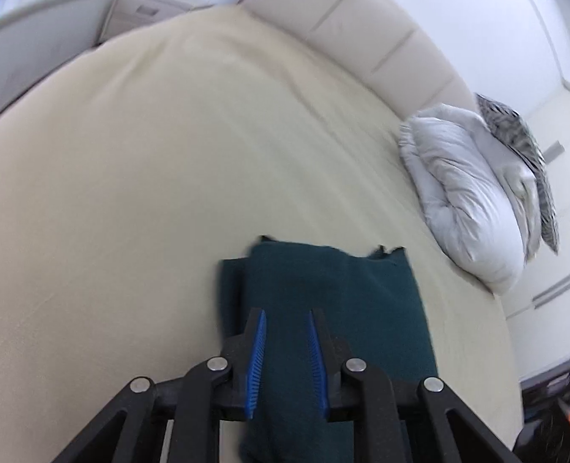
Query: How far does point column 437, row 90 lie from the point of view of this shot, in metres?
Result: Roughly 1.268 metres.
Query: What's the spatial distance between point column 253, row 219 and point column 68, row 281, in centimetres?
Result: Just about 15.9 centimetres.
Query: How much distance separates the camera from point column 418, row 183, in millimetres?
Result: The camera is 716 millimetres from point column 418, row 183.
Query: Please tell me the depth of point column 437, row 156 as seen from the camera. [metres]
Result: It's about 0.624 metres away.
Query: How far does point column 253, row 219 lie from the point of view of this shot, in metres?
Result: Depth: 0.229 metres.
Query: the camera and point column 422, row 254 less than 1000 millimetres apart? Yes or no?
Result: yes
